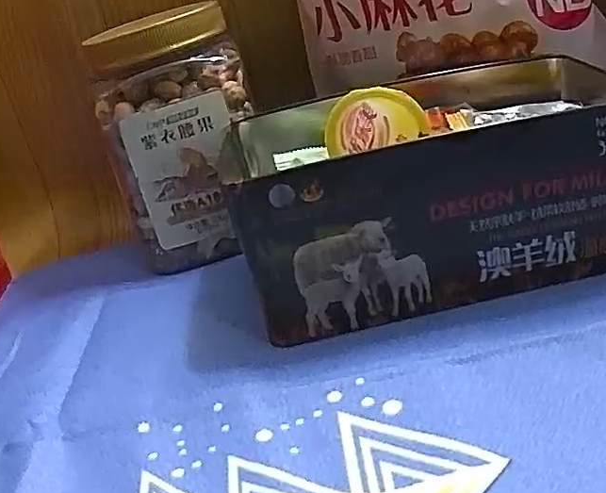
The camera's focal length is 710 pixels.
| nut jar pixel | <171, 133> |
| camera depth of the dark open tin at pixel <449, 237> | 0.309 m. |
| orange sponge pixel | Orange sponge not visible. |
